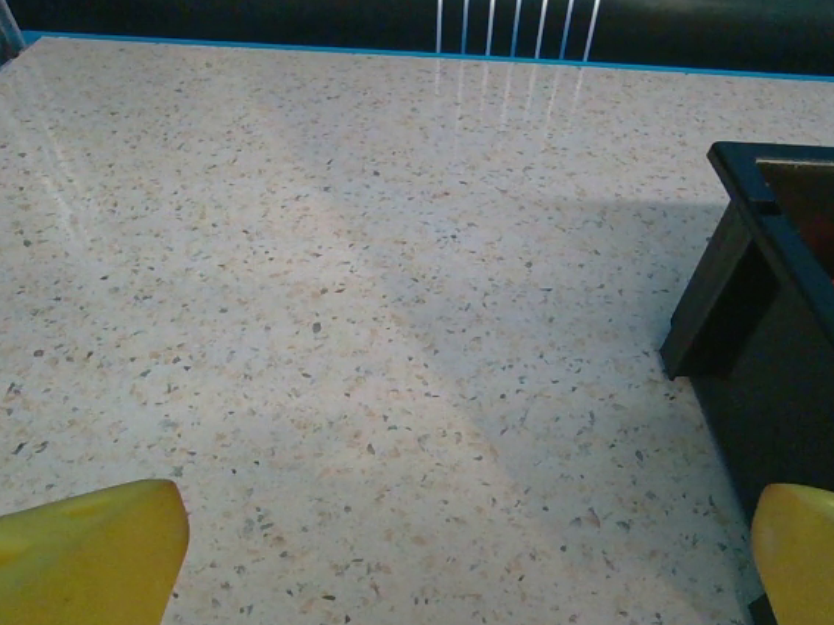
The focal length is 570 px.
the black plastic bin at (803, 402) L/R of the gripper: Right.
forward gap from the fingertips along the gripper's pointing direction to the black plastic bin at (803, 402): 5.4cm.
